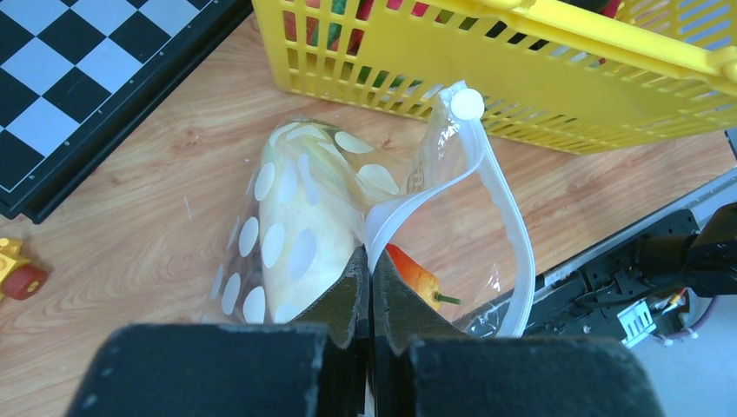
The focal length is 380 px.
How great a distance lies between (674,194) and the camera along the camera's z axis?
0.512 metres

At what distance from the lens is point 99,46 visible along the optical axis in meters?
0.312

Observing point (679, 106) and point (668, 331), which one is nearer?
point (679, 106)

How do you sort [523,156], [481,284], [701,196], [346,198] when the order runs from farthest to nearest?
[701,196]
[523,156]
[481,284]
[346,198]

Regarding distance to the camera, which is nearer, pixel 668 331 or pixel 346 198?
pixel 346 198

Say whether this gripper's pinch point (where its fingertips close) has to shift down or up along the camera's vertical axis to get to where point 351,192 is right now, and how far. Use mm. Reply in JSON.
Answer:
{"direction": "up", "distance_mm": 30}

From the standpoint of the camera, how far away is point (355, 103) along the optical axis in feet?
1.256

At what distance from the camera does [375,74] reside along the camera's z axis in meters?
0.304

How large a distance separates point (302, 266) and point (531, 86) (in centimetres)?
21.9

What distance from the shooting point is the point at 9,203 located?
0.283 metres

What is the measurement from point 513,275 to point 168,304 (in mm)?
359

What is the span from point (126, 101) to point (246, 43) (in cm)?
13.0

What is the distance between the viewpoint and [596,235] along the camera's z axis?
0.469m

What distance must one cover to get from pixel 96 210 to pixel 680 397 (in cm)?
69.1

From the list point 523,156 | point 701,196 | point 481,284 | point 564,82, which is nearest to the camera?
point 564,82

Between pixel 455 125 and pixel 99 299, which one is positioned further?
pixel 99 299

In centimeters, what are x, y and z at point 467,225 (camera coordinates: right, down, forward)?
(10.3, 1.5, 42.4)

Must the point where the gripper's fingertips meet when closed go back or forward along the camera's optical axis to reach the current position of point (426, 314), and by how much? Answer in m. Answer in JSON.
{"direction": "back", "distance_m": 0.065}

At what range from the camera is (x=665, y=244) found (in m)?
0.438

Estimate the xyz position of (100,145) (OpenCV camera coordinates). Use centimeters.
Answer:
(-24.0, -5.8, 32.4)

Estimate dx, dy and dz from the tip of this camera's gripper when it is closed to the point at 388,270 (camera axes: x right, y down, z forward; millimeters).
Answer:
(6, 0, -34)

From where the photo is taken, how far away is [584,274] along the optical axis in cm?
45.4

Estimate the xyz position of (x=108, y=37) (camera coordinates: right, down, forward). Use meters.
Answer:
(-0.227, -0.148, 0.315)

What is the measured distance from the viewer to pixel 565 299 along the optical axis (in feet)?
1.468

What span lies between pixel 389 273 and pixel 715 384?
61.2 centimetres

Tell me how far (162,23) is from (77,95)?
0.307 ft

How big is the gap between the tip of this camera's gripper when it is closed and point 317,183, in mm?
116
